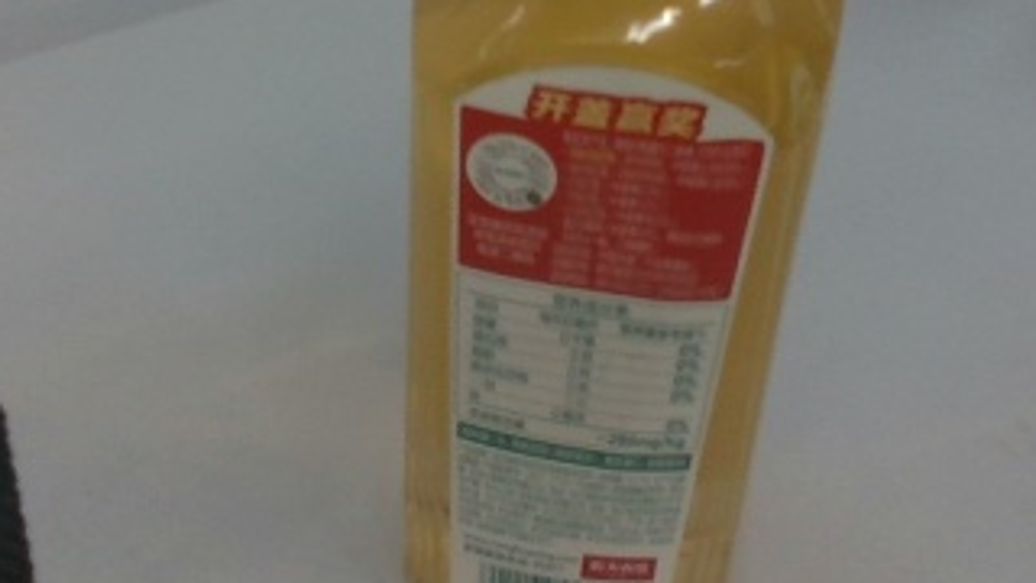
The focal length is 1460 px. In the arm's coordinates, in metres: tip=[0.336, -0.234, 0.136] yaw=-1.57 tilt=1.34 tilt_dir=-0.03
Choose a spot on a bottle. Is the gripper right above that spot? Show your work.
Bottle: pixel (607, 144)
Where the gripper would land: below the image
Gap right in the image: about 0.008 m
Gap up in the image: about 0.073 m
Image right, in the arm's axes = (cos(yaw), sin(yaw)) = (cos(-1.57), sin(-1.57)) = (0.001, -1.000)
Image up, in the arm's axes = (-sin(yaw), cos(yaw)) = (1.000, 0.001)
Move = gap right * image right + gap up * image up = 0.008 * (0.001, -1.000) + 0.073 * (1.000, 0.001) = (0.073, -0.008) m
Goal = tip + move = (0.336, -0.234) + (0.073, -0.008) = (0.409, -0.242) m
Distance to move = sqrt(0.073^2 + (-0.008)^2) = 0.073 m
Lined up (within 0.02 m)? 0.073 >= 0.02, so no
